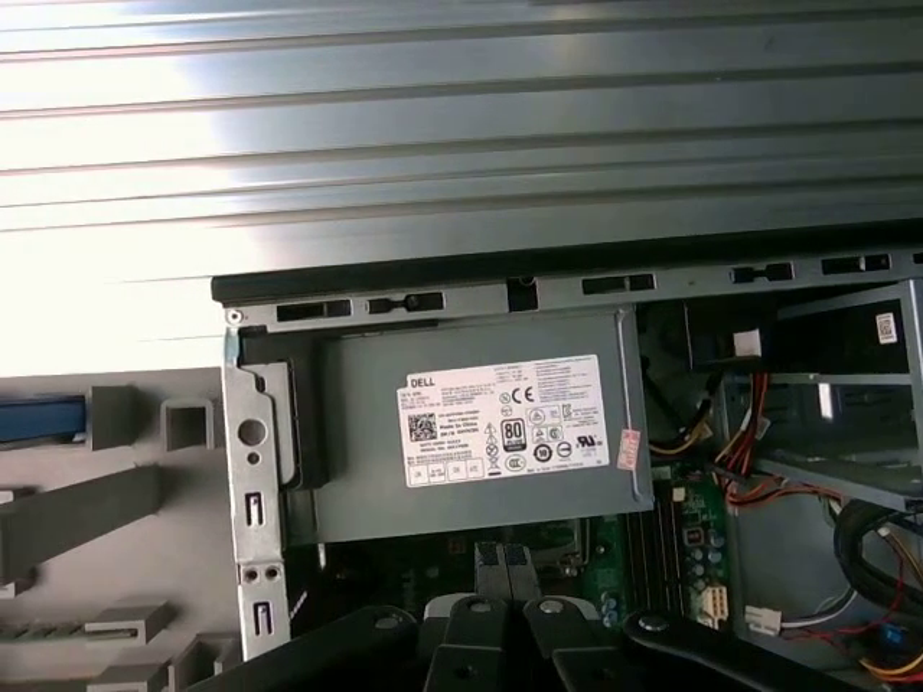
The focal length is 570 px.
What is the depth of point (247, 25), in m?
0.38
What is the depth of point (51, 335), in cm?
37.0
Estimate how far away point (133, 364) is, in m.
0.37
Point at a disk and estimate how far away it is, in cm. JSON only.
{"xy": [38, 417], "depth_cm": 29.2}
